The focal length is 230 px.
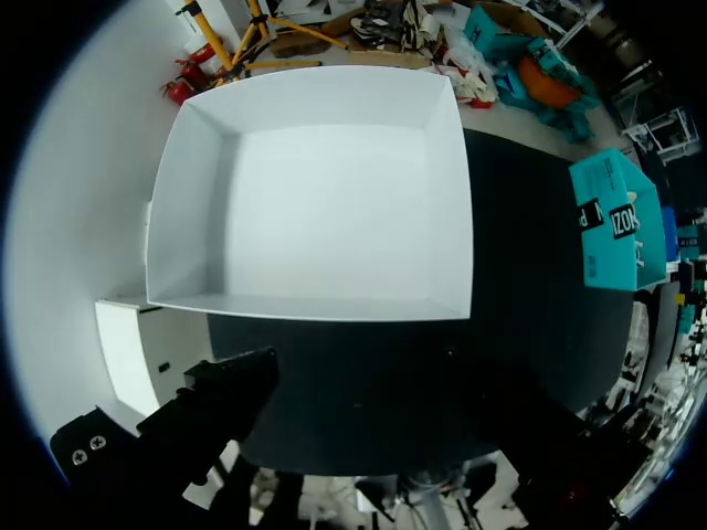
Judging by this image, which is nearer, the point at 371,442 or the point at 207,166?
the point at 207,166

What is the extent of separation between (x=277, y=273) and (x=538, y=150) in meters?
0.581

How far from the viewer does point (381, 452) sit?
35.0 cm

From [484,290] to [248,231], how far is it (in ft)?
1.309

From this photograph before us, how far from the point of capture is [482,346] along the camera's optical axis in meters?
0.348

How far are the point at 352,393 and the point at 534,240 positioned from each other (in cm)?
42.6

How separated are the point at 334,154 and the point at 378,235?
0.153 meters

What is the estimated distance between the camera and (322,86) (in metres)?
0.242

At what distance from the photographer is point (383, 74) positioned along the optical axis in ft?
0.703

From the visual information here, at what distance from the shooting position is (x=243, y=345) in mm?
347

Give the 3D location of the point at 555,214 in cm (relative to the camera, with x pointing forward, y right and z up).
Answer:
(34.6, 40.3, 11.7)

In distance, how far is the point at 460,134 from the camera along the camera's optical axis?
20.6 centimetres

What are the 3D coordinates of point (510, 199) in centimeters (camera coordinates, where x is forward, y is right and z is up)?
(34.5, 27.5, 13.1)

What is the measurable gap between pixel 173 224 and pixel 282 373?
292 millimetres

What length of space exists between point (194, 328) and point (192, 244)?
0.937 meters

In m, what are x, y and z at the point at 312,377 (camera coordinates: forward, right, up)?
(0.347, -0.077, -0.172)

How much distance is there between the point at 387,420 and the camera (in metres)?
0.349

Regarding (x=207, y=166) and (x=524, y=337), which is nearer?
(x=207, y=166)

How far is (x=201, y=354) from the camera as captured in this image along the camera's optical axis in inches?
38.08

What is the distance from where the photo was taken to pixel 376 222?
34.5 cm
